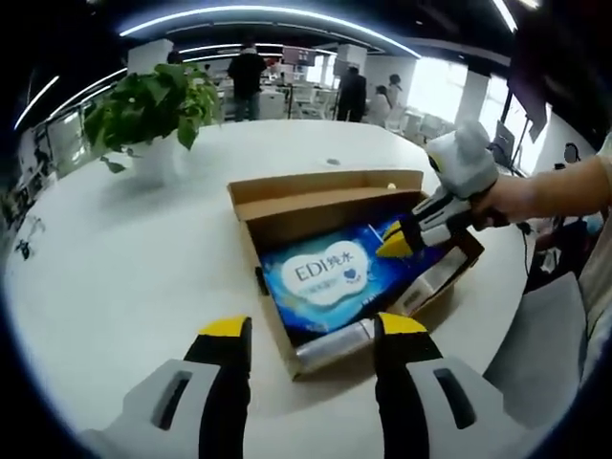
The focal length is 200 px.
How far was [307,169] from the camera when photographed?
19.97 inches

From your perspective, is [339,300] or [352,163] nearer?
[339,300]

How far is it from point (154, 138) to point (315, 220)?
1.270 feet

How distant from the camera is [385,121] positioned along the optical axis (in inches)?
109.66

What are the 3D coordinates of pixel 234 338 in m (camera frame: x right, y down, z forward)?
(-0.036, 0.050, 0.076)

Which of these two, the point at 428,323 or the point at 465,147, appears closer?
the point at 465,147

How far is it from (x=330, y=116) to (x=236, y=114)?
1.40 m

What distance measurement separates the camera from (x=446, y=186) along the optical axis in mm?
207

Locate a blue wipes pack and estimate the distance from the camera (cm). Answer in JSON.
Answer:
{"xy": [329, 278], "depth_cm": 22.5}

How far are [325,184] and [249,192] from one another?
0.15m

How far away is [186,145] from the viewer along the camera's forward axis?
0.32m

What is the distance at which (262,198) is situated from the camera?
1.156ft

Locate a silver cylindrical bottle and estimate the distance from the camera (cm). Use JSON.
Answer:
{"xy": [335, 346], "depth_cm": 17.0}

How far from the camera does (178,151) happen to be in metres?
0.40

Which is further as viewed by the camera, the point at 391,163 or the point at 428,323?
the point at 391,163

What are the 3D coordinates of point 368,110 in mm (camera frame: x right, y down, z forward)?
(928, -1988, 2924)

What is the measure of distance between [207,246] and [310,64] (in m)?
3.59

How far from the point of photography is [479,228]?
0.18 m

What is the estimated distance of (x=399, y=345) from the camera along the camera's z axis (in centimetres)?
7.5

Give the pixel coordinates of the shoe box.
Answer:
(329, 196)

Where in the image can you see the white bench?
(124, 258)
